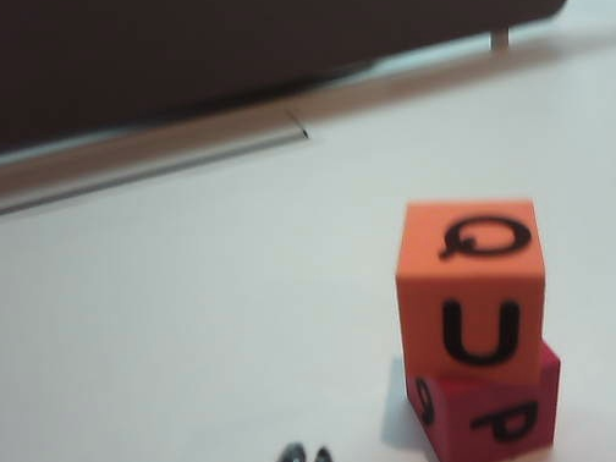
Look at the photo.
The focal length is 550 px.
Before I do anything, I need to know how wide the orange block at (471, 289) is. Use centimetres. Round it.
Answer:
5 centimetres
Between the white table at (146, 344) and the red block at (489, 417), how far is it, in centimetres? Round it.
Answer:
22 centimetres
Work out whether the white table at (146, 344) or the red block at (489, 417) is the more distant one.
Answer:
the white table
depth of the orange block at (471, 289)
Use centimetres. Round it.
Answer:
20 centimetres
